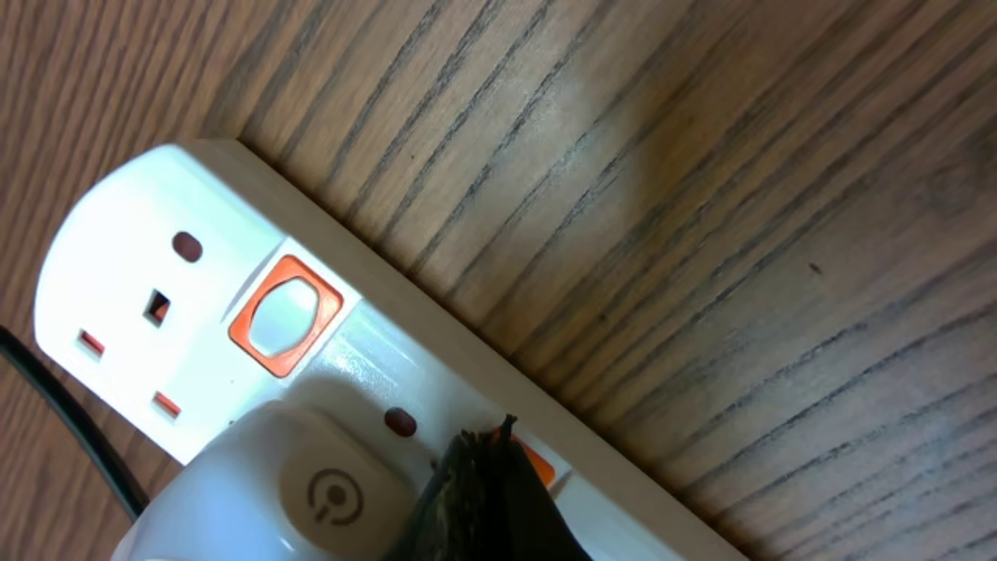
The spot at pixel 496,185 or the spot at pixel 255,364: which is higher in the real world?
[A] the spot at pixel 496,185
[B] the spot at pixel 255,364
[B]
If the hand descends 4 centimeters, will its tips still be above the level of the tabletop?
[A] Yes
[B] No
[B]
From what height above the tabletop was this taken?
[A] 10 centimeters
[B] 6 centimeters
[A]
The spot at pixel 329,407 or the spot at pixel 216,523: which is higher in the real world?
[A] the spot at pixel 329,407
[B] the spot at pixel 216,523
[B]
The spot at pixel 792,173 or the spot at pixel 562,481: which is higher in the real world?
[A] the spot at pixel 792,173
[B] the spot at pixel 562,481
[B]
